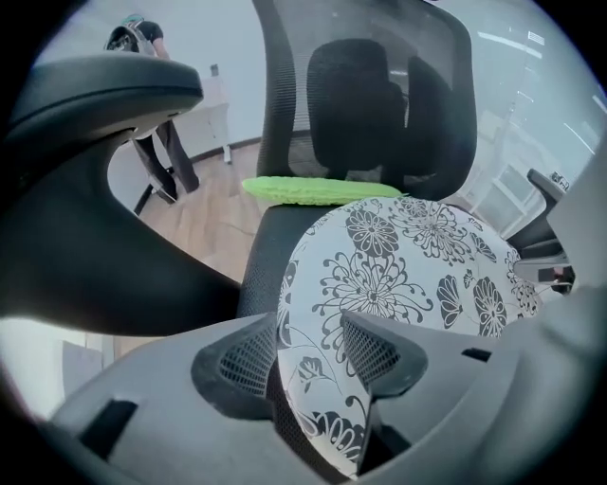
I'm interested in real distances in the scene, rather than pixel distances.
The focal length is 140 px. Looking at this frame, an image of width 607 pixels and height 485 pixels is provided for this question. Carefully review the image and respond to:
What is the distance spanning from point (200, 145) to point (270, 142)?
6.705 ft

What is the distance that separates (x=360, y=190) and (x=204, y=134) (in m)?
2.065

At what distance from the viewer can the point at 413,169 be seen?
0.238 metres

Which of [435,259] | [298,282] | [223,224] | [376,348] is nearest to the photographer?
[376,348]

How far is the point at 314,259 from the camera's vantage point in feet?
0.484

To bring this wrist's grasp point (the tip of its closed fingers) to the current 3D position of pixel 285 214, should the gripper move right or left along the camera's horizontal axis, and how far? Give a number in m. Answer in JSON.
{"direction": "left", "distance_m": 0.041}

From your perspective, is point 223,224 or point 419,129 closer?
point 419,129

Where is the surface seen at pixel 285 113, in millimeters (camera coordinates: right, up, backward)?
(-30, 179, -156)

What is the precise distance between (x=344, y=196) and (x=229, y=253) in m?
0.658

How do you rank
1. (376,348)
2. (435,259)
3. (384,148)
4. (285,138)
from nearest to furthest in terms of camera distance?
(376,348), (435,259), (285,138), (384,148)

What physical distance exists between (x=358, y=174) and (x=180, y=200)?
4.780 ft

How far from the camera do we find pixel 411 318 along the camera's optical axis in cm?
10.9

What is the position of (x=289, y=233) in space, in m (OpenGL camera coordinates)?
(-0.024, 0.013, -0.189)

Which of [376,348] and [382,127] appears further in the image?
[382,127]

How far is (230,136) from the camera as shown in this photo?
57.98 inches

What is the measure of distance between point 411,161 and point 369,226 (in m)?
0.188

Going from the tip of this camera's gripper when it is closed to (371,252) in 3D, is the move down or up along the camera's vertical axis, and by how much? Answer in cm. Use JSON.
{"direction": "up", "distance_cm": 4.2}

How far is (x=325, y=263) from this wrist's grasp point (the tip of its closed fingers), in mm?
49

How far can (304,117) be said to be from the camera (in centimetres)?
16.5

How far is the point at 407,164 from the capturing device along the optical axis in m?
0.231

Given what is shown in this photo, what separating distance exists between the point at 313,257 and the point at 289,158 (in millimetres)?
162

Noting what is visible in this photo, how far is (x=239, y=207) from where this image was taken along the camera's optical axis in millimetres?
895

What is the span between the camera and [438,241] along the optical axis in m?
0.173

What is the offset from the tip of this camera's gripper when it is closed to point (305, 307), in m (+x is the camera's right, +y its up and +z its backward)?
(-0.009, -0.001, -0.005)

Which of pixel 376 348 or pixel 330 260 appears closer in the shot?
pixel 376 348

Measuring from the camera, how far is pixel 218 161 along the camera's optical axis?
4.635ft

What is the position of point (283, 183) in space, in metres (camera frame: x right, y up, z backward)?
(-0.038, 0.094, -0.214)
